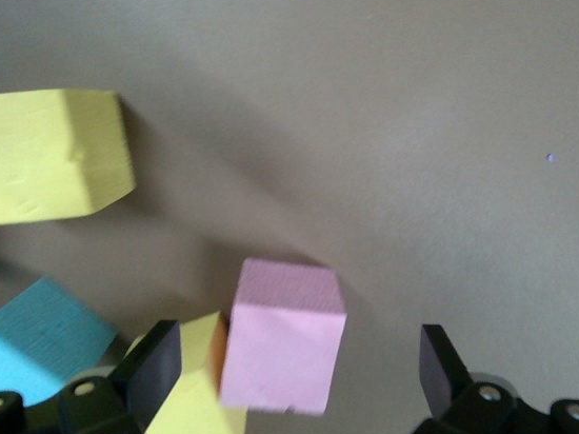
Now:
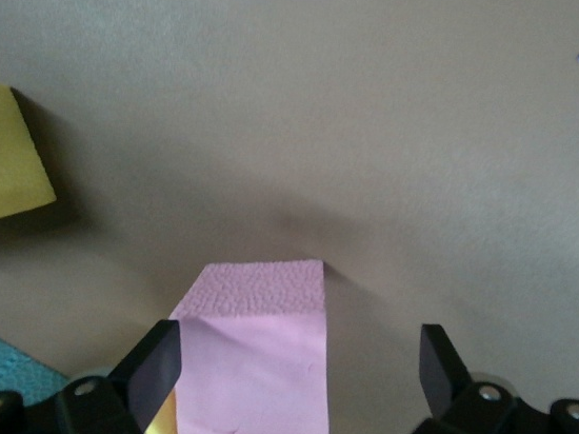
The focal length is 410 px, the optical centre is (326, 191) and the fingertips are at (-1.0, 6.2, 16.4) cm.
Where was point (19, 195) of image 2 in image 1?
[112, 181]
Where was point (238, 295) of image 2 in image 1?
[275, 291]
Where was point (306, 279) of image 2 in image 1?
[326, 286]
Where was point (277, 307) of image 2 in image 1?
[306, 305]
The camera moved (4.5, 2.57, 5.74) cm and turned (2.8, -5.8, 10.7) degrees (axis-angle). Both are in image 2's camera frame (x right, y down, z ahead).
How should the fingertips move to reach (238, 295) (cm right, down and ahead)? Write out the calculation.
In image 1: (275, 291)
Lens distortion: small
Corrected for the turn = (275, 291) rotated by (-2.8, 5.8, -10.7) degrees = (338, 316)
Disparity in x = 338 - 238 = 100 px
Pixels from centre = 338 - 326 = 12 px
Depth = (focal length * move right - pixels from centre * move ahead) / disparity = (410 * 4.5 - 12 * 5.74) / 100 = (1845 - 68.88) / 100 = 1776.12 / 100 = 17.8 cm
Right of the camera = (x - centre x) * depth / focal length = (238 - 326) * 17.8 / 410 = -3.8 cm
Down from the camera = (y - centre y) * depth / focal length = (295 - 191) * 17.8 / 410 = 4.5 cm
Offset = (right, down, depth) - fingertips = (-3.8, 4.5, 17.8) - (-1.0, 6.2, 16.4) = (-2.8, -1.7, 1.4) cm
Would closing now pinch that exact spot? maybe
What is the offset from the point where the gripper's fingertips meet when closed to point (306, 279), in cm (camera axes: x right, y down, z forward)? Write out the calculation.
In image 1: (326, 286)
Lens distortion: small
Corrected for the turn = (326, 286) rotated by (-2.8, 5.8, -10.7) degrees = (388, 302)
Disparity in x = 388 - 306 = 82 px
Pixels from centre = 388 - 326 = 62 px
Depth = (focal length * move right - pixels from centre * move ahead) / disparity = (410 * 4.5 - 62 * 5.74) / 82 = (1845 - 355.88) / 82 = 1489.12 / 82 = 18.2 cm
Right of the camera = (x - centre x) * depth / focal length = (306 - 326) * 18.2 / 410 = -0.9 cm
Down from the camera = (y - centre y) * depth / focal length = (279 - 191) * 18.2 / 410 = 3.9 cm
Offset = (right, down, depth) - fingertips = (-0.9, 3.9, 18.2) - (-1.0, 6.2, 16.4) = (0.1, -2.3, 1.8) cm
Would closing now pinch that exact spot? no
